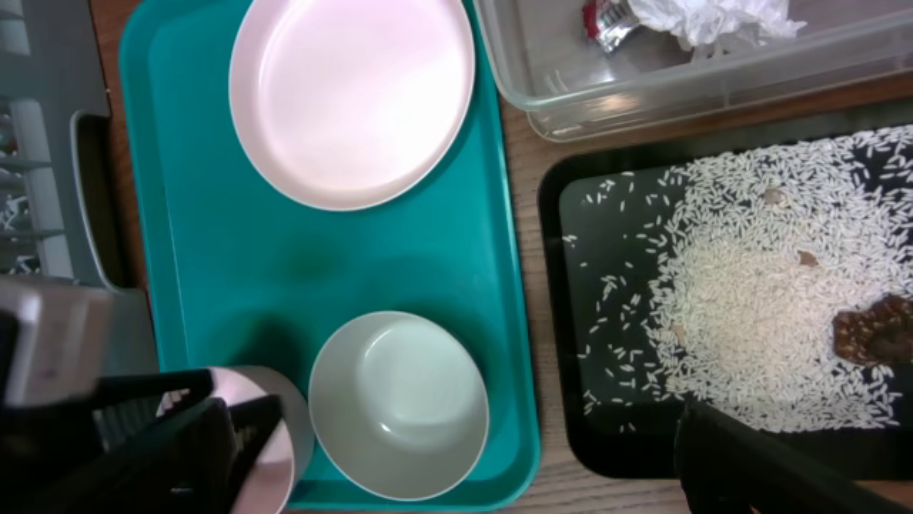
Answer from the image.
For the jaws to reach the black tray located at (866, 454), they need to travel 23.5cm right, 14.0cm down and 12.1cm forward.
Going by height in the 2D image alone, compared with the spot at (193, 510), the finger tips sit higher.
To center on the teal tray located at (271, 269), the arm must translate left.
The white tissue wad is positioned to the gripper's right.
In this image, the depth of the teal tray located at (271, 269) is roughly 36.4cm.
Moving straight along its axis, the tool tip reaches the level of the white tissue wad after 17.6cm.
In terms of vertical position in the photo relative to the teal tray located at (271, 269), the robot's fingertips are further down.
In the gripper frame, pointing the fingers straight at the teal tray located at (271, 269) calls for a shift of 14.4cm left and 9.0cm down.
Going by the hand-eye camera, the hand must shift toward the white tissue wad up.
